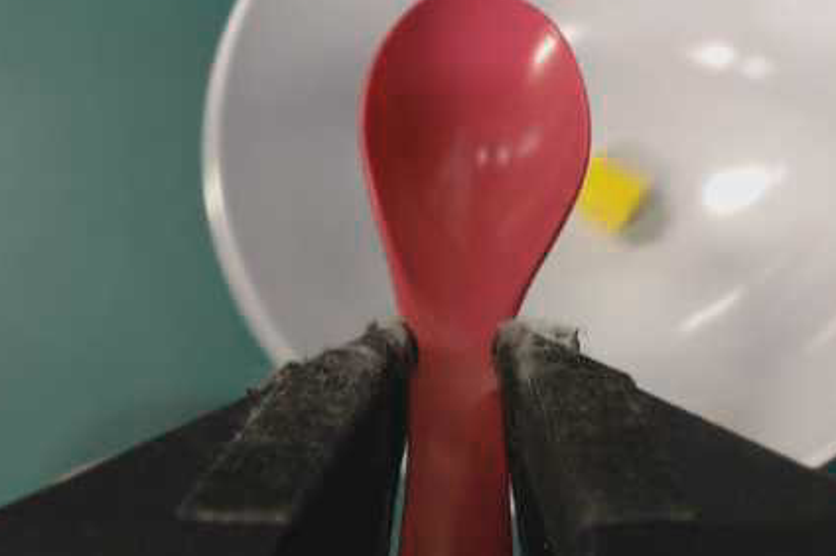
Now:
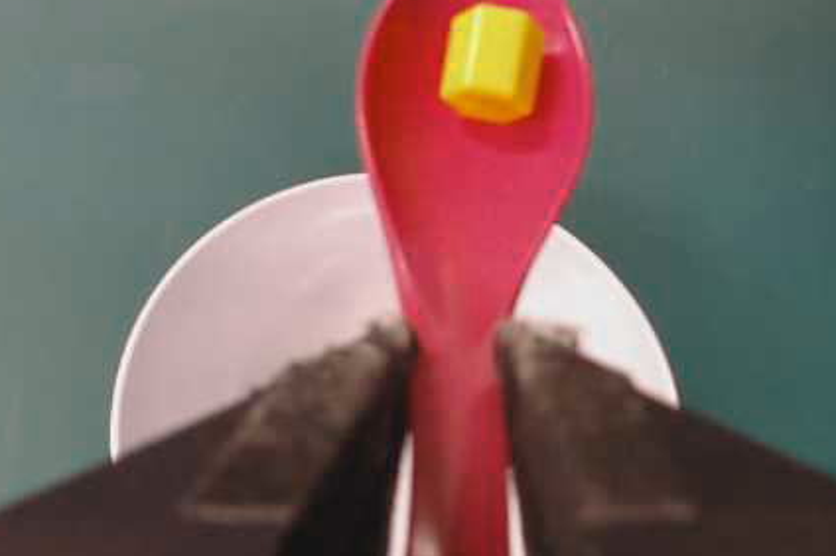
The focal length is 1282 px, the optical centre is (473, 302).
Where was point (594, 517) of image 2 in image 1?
on the gripper
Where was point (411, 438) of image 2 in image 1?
moved
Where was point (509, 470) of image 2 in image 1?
moved
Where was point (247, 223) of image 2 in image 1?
out of view
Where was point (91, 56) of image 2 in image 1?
out of view
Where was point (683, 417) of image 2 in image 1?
on the gripper
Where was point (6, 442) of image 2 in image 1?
[113, 197]
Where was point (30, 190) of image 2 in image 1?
out of view
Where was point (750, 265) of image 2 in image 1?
out of view
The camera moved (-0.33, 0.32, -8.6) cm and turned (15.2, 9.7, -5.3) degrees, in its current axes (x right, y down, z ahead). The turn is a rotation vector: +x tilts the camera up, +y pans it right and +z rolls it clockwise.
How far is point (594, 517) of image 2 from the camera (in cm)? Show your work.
Same point in image 1: it moves with the camera, so can't triangulate
Estimated depth ~ 8.8 cm
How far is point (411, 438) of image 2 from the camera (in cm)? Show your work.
Same point in image 1: it moved, so can't triangulate
Estimated depth ~ 14.4 cm
